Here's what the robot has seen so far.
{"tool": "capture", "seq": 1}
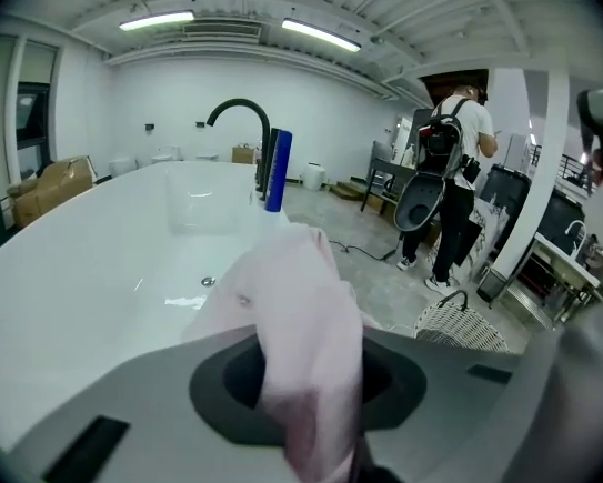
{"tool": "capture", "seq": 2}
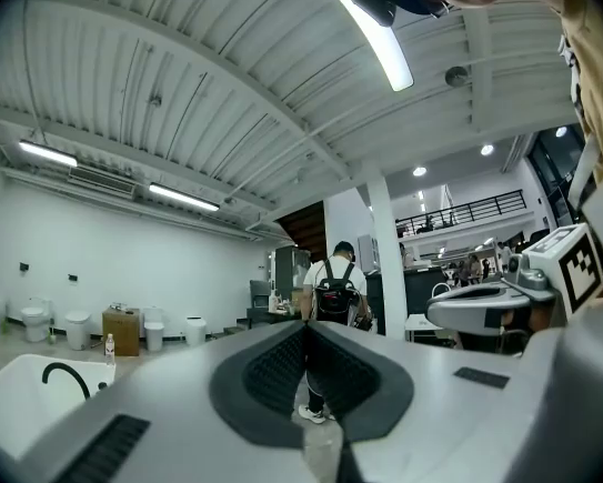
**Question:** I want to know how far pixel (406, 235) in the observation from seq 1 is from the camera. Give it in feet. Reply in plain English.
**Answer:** I'd estimate 4.2 ft.

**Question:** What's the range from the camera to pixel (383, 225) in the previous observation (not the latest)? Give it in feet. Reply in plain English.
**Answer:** The depth is 7.4 ft.

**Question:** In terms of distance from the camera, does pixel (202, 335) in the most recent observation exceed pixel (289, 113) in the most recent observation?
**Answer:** yep

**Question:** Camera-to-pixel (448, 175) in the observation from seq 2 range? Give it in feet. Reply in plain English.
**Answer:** Somewhere near 16.9 ft.

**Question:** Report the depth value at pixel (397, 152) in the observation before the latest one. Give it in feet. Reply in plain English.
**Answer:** It's about 12.4 ft away.

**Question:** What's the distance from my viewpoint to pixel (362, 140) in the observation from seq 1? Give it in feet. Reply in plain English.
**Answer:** I'd say 11.6 ft.

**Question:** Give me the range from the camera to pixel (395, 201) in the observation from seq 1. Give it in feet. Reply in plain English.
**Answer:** 7.3 ft from the camera.

